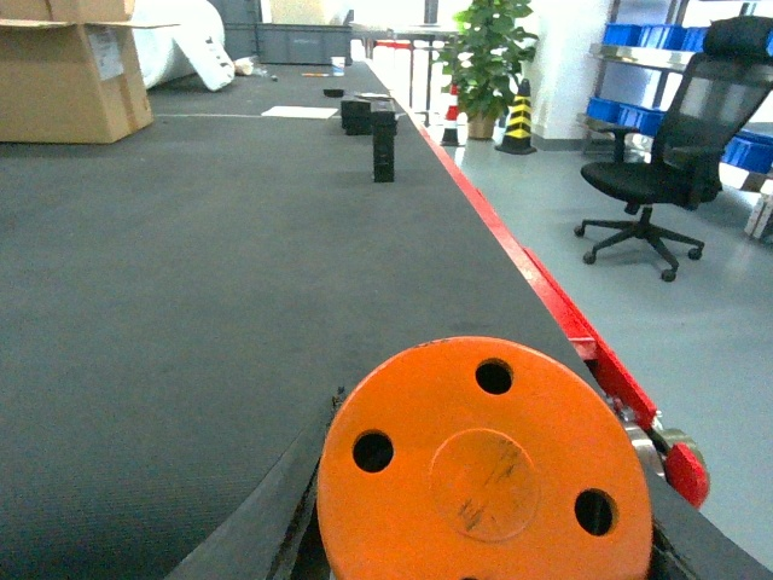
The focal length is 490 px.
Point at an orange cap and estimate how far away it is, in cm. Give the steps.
Location: (483, 467)
Edges: (321, 458), (638, 458)
Size in pixels = 638 - 321 = 317 px
True size ≈ 4.3 cm
Distance from the camera = focal length * true size / size in pixels = 490 * 4.3 / 317 = 6.6 cm
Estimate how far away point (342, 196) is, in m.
0.88
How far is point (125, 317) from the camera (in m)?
0.52
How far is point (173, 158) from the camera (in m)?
1.05
